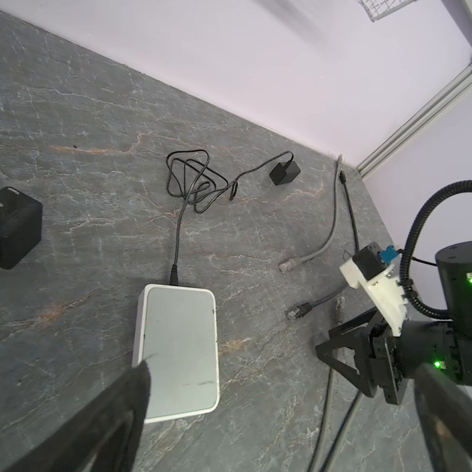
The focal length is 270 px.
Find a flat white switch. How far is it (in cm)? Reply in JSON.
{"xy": [178, 347], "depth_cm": 23.6}
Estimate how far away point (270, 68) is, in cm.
51.2
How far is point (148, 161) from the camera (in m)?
0.346
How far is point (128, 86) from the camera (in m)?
0.392
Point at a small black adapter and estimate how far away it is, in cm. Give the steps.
Location: (284, 173)
Edge pixels: (272, 180), (297, 164)
Span in the image = √((297 - 272)² + (180 - 164)²) = 30 px
Real span ≈ 5.5 cm
Depth = focal length · real span / span in the image = 270 · 5.5 / 30 = 49.5 cm
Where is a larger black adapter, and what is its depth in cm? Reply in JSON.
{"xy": [2, 231], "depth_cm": 18.0}
